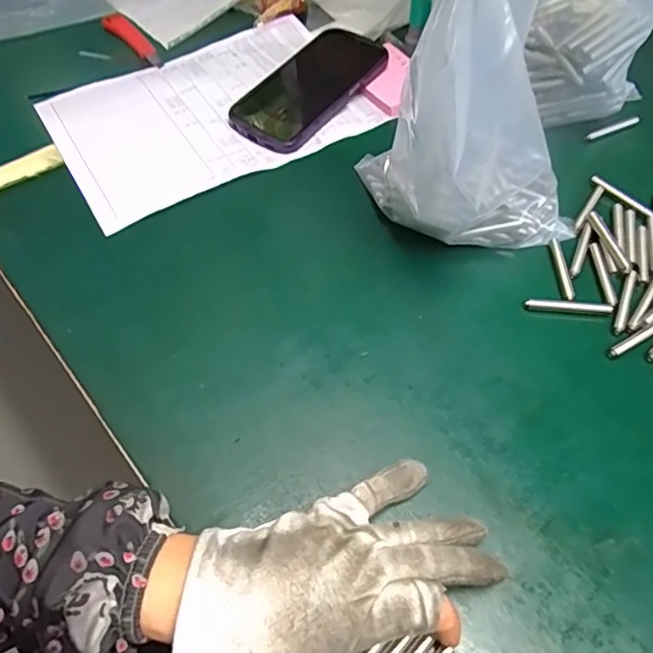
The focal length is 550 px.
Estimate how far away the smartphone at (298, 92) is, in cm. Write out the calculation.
Edge pixels: (250, 141), (369, 38)
Actual span across the line of sight ≈ 14.7 cm
Span in the image = √((369 − 250)² + (141 − 38)²) = 157 px
Distance = focal length × actual span ÷ span in the image = 550 × 14.7 ÷ 157 = 51.5 cm
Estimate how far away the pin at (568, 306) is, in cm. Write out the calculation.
Edge pixels: (523, 304), (613, 310)
Actual span across the line of sight ≈ 6.3 cm
Span in the image = √((613 − 523)² + (310 − 304)²) = 90 px
Distance = focal length × actual span ÷ span in the image = 550 × 6.3 ÷ 90 = 38.5 cm
